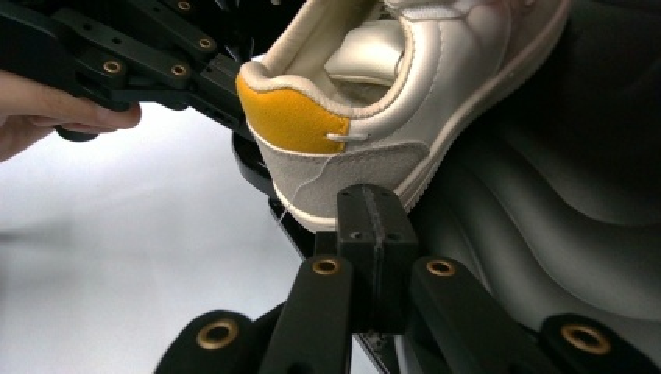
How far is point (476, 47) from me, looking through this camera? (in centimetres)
11.7 centimeters.
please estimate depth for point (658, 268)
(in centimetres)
10.4 centimeters.
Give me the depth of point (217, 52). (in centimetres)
15.9 centimeters.
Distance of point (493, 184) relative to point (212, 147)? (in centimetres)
30.2 centimeters.
